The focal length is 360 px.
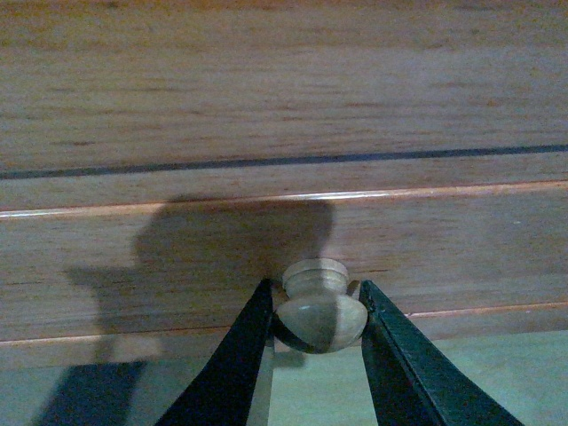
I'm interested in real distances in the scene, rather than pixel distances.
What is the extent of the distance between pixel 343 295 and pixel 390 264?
0.02 meters

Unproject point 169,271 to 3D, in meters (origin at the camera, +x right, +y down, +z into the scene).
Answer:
(-0.030, 0.014, 0.092)

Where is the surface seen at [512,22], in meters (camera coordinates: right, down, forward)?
(0.037, -0.031, 0.056)

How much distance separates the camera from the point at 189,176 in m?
0.07

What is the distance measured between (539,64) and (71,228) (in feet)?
0.32

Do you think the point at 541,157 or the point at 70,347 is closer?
the point at 541,157

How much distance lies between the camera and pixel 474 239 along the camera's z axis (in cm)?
9.2

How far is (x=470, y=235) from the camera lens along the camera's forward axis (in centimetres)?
9.1

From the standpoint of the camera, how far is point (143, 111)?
0.198 ft

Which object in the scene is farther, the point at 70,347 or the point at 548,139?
the point at 70,347

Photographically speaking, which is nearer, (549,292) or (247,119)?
(247,119)

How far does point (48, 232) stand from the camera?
0.08 metres

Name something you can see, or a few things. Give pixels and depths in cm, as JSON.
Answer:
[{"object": "drawer knob", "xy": [319, 314], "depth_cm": 8.3}]

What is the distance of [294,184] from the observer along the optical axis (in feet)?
0.24

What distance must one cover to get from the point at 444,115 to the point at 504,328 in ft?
0.38

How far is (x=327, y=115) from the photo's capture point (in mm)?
63

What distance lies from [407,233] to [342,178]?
0.03m

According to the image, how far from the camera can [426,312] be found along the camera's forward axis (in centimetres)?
12.5
